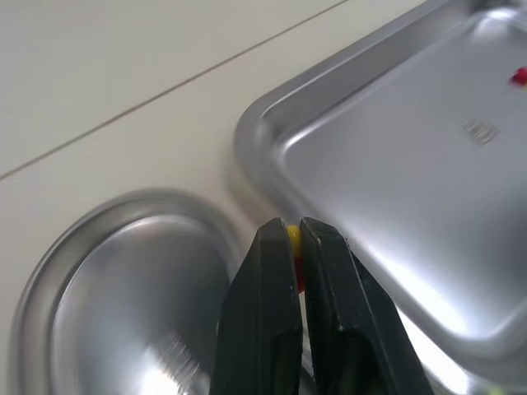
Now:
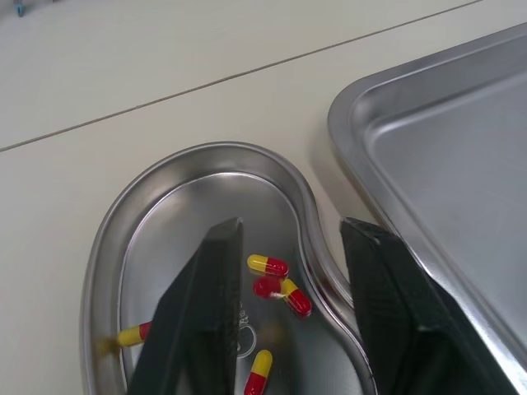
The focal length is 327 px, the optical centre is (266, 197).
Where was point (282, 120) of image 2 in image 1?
[190, 152]
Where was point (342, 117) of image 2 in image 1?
[246, 143]
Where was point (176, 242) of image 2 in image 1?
[105, 310]
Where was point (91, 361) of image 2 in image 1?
out of view
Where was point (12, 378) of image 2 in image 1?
out of view
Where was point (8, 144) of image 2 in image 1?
out of view
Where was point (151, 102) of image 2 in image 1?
[42, 156]
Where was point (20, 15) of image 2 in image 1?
out of view
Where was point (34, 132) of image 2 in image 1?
out of view
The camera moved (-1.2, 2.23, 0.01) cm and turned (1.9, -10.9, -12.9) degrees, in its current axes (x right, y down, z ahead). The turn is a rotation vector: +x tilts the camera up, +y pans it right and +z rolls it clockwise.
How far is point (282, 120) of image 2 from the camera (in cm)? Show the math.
Same point in image 1: (190, 152)
Lens distortion: small
Without the rotation = (190, 152) rotated by (-1.9, 10.9, 12.9) degrees = (264, 155)
Disparity in y = 155 - 120 = 35 px
Pixels from centre = 155 - 197 = -42 px
Depth = (focal length * move down - pixels from centre * move ahead) / disparity = (327 * 2.23 - (-42) * 0.01) / 35 = (729.21 - (-0.42)) / 35 = 729.63 / 35 = 20.8 cm
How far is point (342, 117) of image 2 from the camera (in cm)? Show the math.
Same point in image 1: (246, 143)
Lens distortion: small
Without the rotation = (246, 143) rotated by (-1.9, 10.9, 12.9) degrees = (319, 157)
Disparity in y = 157 - 117 = 40 px
Pixels from centre = 157 - 197 = -40 px
Depth = (focal length * move down - pixels from centre * move ahead) / disparity = (327 * 2.23 - (-40) * 0.01) / 40 = (729.21 - (-0.4)) / 40 = 729.61 / 40 = 18.2 cm
